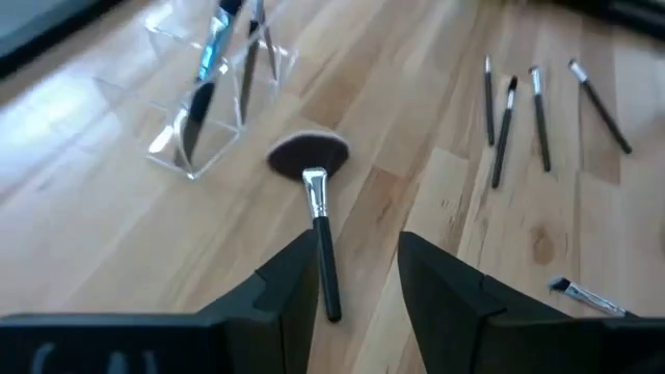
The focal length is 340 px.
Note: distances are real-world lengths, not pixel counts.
Question: How far is the spot at pixel (68,138) located from the spot at pixel (102,72)? Tell me briefly.
Answer: About 3.1 inches, straight-line.

Question: How far is the spot at pixel (407,319) located from the spot at pixel (637,186)? Tell me briefly.
Answer: About 10.6 inches, straight-line.

Question: How far is the spot at pixel (541,36) located from the spot at pixel (523,311)? Tell me briefly.
Answer: About 19.4 inches, straight-line.

Question: Which one is less deep in the scene, the spot at pixel (622,246) or the spot at pixel (541,36)? Tell me briefly.
Answer: Looks like the spot at pixel (622,246).

